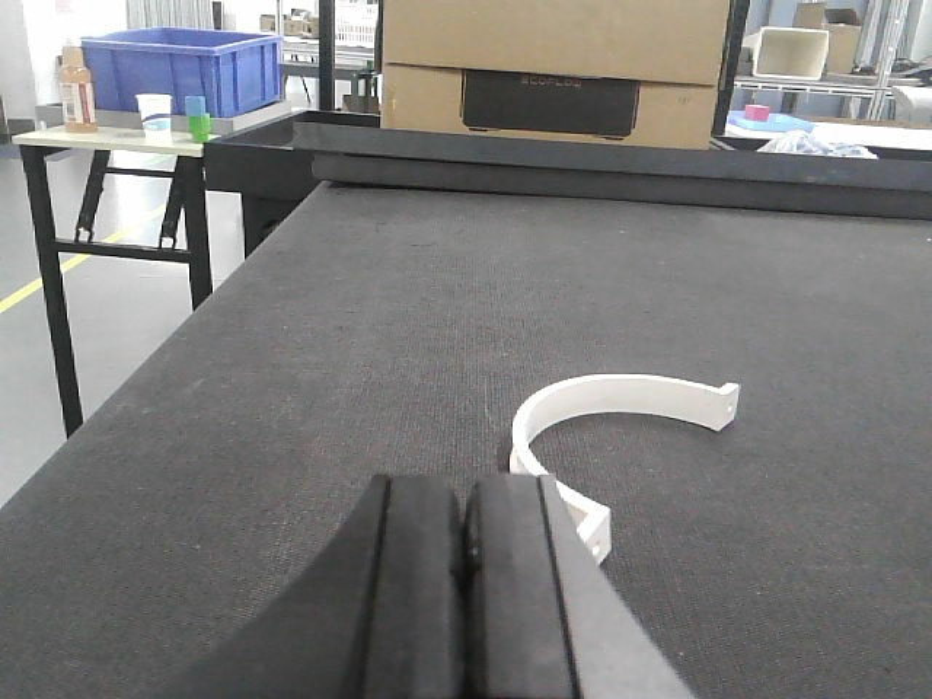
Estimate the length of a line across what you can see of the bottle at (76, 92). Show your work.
Physical size ≈ 18.2 cm
Opposite edges: (71, 45), (81, 132)
Apparent size = √((81 − 71)² + (132 − 45)²) = 88 px
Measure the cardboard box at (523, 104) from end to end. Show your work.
Physical size ≈ 44.8 cm
Opposite edges: (384, 95), (712, 118)
Apparent size = √((712 − 384)² + (118 − 95)²) = 329 px
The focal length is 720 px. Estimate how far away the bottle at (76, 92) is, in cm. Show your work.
Depth = focal length × physical size / apparent size = 720 × 18.2 / 88 = 148.9 cm
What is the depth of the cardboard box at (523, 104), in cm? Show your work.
Depth = focal length × physical size / apparent size = 720 × 44.8 / 329 = 98.0 cm
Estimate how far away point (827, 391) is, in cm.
49.3
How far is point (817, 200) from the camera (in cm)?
98.4
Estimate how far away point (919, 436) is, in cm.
44.4
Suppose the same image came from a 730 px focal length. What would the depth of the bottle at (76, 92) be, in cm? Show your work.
Depth = focal length × physical size / apparent size = 730 × 18.2 / 88 = 151.0 cm
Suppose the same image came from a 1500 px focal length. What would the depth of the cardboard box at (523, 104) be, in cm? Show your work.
Depth = focal length × physical size / apparent size = 1500 × 44.8 / 329 = 204.3 cm
